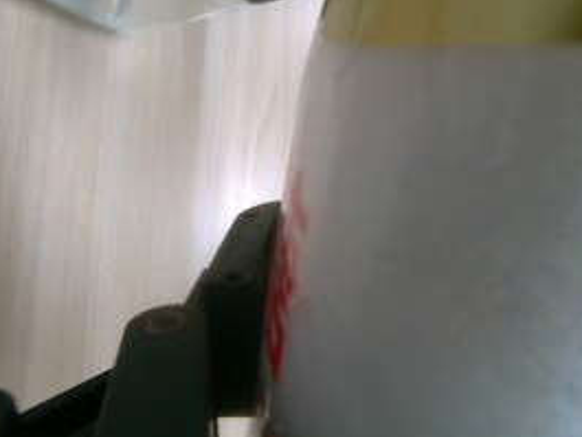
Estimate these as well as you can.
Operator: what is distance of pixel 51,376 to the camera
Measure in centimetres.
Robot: Approx. 17.9 cm.
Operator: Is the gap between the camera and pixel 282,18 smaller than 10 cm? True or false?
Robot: False.
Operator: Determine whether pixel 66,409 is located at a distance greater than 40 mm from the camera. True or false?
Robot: True.
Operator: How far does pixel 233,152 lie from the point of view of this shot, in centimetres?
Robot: Approx. 27.3 cm.
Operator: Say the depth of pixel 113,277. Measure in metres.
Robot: Approx. 0.202 m.
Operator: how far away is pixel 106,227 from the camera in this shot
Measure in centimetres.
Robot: Approx. 19.8 cm.
